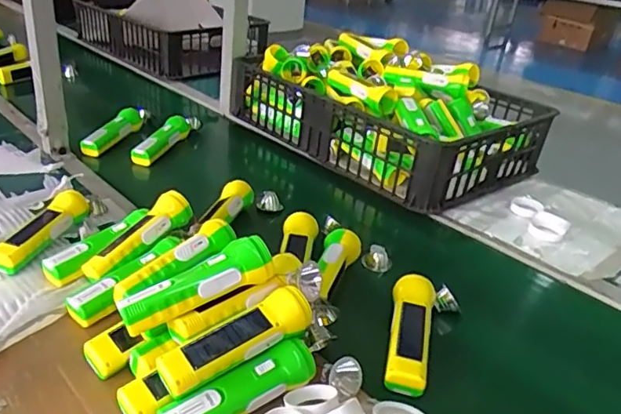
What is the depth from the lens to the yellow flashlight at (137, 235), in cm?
72.5
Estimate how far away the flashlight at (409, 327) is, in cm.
63.6
